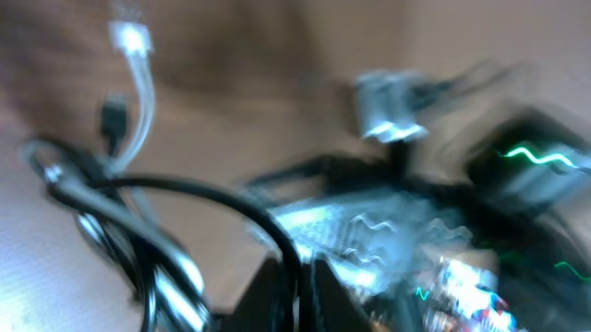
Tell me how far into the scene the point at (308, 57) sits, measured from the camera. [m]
~0.455 m
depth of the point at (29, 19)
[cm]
~18.3 cm
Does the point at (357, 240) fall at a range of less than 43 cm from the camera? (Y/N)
Y
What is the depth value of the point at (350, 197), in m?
~0.170 m
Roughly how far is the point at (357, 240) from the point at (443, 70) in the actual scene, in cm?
~75.4 cm
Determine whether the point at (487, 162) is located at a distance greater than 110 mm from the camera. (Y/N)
Y
